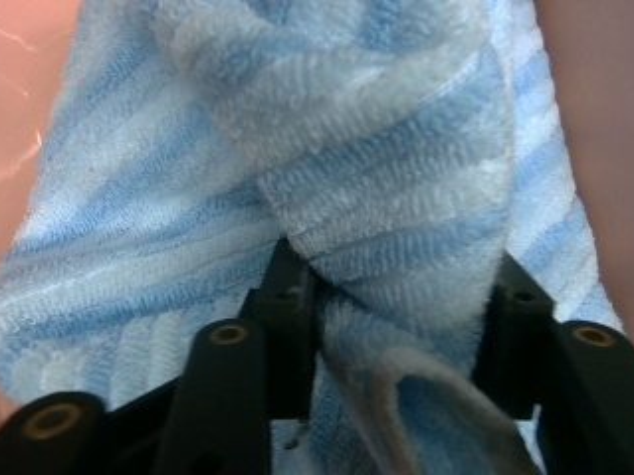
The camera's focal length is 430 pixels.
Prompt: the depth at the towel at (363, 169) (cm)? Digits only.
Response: 7.7

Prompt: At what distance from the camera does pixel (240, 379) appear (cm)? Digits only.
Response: 6.1

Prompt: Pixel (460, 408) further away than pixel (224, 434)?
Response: yes

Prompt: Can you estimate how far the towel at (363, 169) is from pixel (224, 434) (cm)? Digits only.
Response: 4.8

